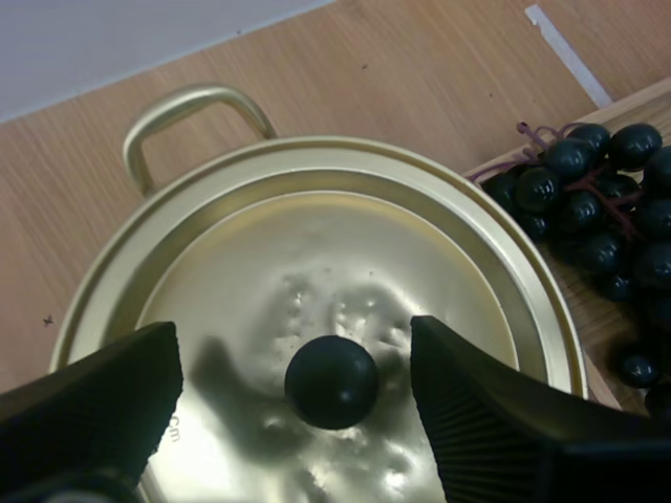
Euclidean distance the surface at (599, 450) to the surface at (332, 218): 0.115 m
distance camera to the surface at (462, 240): 0.153 m
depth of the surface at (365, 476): 0.125 m
